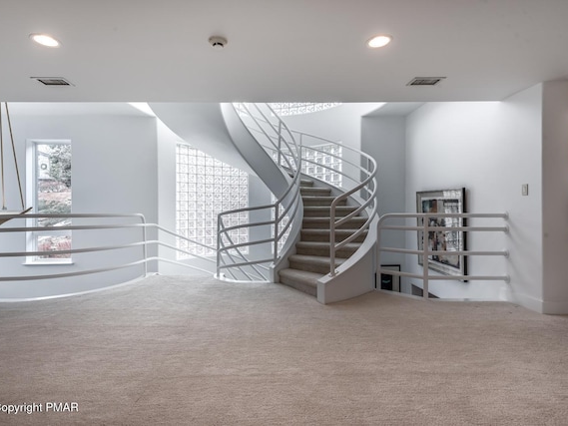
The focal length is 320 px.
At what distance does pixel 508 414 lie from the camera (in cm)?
159

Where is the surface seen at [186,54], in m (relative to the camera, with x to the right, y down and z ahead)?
(-0.78, -1.27, 2.51)

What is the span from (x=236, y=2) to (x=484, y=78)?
2.48m

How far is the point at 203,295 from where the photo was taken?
371 centimetres

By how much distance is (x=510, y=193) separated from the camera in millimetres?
3622

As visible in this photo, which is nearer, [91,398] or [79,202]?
[91,398]

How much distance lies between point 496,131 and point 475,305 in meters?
2.03

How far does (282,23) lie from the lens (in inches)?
82.7

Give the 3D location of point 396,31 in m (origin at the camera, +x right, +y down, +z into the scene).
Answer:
(0.77, -1.25, 2.23)

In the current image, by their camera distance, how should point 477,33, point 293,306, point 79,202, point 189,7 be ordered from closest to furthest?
point 189,7 → point 477,33 → point 293,306 → point 79,202

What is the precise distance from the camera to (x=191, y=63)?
2.68 meters

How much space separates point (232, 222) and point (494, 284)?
218 inches

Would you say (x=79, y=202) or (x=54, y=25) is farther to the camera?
(x=79, y=202)

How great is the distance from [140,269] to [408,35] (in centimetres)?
565

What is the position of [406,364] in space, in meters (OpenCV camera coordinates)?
(0.78, 0.97, 2.06)

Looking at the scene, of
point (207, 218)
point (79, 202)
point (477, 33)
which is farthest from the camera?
point (207, 218)

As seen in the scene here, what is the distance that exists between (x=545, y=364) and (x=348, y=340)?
1.23 m

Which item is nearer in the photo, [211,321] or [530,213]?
[211,321]

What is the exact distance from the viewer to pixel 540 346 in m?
2.40

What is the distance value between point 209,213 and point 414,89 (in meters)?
5.28

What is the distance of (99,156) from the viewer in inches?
235

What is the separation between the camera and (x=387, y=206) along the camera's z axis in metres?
6.26

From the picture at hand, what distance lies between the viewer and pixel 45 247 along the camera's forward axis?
6.10m
